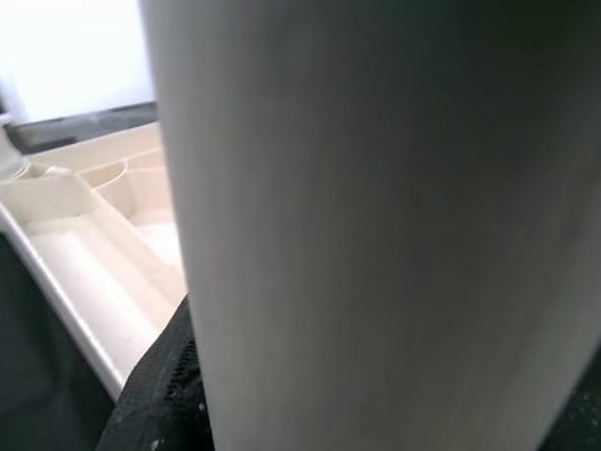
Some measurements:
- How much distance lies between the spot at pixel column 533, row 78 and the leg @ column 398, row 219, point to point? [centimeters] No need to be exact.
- 2 cm.
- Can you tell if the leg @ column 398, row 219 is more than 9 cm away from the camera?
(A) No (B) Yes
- A
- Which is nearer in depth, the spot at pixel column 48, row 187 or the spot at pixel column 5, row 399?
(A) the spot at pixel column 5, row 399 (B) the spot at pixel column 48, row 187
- A
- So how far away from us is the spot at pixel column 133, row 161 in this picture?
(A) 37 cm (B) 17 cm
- A
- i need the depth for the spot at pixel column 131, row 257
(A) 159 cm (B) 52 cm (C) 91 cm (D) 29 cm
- D
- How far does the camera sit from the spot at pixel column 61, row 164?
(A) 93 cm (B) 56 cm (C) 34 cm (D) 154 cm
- C
